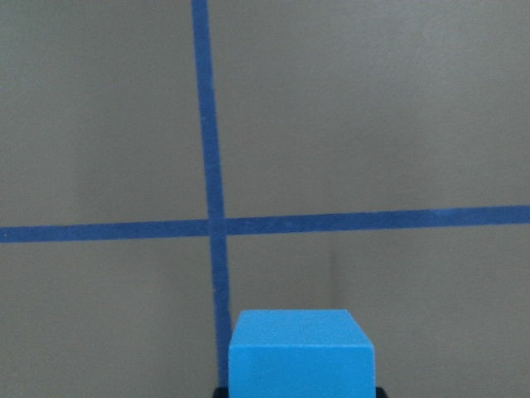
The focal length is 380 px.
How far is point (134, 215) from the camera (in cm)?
23.1
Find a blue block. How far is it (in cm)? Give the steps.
Location: (287, 352)
Edge pixels: (229, 354), (373, 354)
Size in the image = 373 - 229 = 144 px
Physical size: about 4.7 cm
Depth = focal length * physical size / size in the image = 380 * 4.7 / 144 = 12.4 cm
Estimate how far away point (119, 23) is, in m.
0.235
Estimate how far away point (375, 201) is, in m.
0.214
